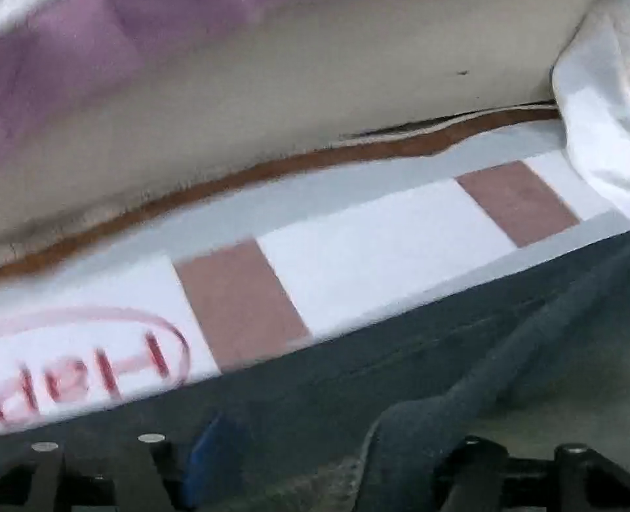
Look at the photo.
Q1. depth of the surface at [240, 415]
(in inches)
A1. Around 7.1 inches.

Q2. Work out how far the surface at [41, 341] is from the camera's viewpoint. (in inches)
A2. Roughly 7.8 inches.

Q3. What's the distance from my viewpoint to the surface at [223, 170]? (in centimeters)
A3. 26.7 centimeters or so.

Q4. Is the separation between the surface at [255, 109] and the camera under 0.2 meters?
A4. Nope

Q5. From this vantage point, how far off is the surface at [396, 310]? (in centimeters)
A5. 22.8 centimeters.

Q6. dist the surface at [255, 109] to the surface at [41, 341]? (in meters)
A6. About 0.154 meters.

